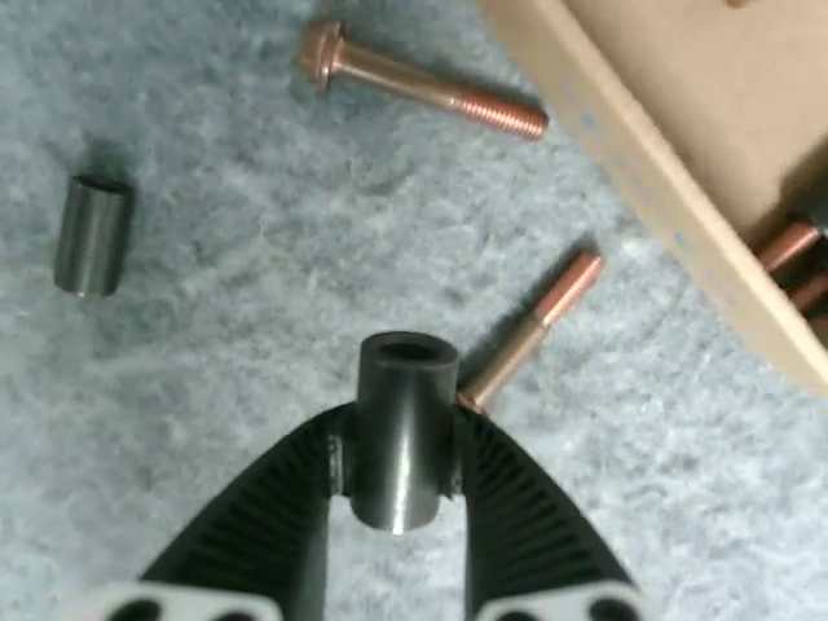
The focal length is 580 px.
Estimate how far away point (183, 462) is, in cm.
21.4
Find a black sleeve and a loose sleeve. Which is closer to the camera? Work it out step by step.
Black sleeve: at (408, 390), depth ~ 10.7 cm
Loose sleeve: at (95, 233), depth ~ 17.6 cm
Compare the depths: 10.7 < 17.6
Closer: black sleeve
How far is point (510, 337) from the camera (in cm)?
19.6
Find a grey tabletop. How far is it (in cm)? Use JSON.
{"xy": [234, 390], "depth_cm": 20.6}
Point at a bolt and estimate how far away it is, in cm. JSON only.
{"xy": [537, 322], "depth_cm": 19.2}
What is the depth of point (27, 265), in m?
0.191
